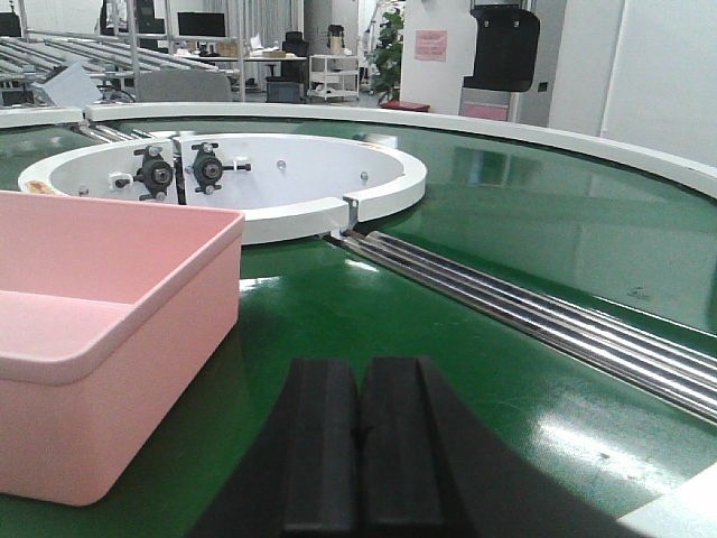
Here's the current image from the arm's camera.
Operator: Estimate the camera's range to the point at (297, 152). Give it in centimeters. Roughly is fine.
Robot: 116 cm
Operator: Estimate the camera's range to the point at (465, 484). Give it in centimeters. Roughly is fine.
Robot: 7 cm
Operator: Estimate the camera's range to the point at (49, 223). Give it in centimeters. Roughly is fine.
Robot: 50 cm
